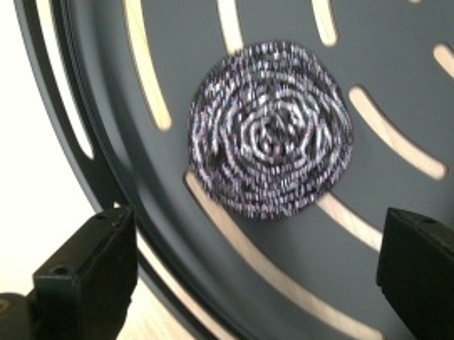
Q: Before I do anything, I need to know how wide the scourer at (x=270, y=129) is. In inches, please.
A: about 2 in
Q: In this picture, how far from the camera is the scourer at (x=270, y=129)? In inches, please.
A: about 5 in
